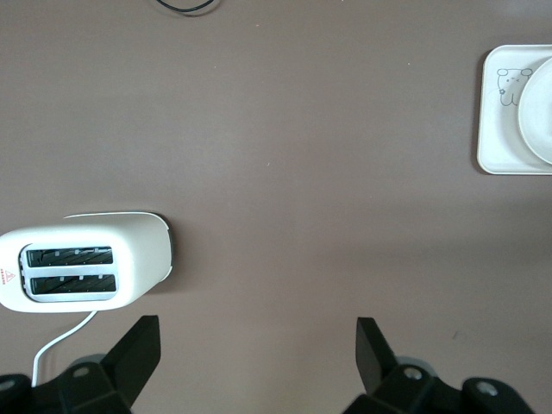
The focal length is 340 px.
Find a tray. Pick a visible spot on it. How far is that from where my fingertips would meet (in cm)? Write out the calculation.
Where the fingertips would meet: pixel (257, 337), depth ≈ 16.4 cm
Tray: pixel (503, 150), depth ≈ 59.0 cm
Ahead = object depth - fingertip depth = 59.0 - 16.4 = 42.6 cm
Right of the fingertips ≈ 41.0 cm
Down from the fingertips ≈ -17.0 cm
Total distance = √(ahead² + right² + down²) = √(42.6² + 41.0² + (-17.0)²) = 61.5 cm
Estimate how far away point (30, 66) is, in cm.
60.5
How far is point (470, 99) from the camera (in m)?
0.59
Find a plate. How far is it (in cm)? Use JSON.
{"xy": [536, 101], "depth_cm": 58.1}
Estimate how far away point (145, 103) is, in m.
0.61
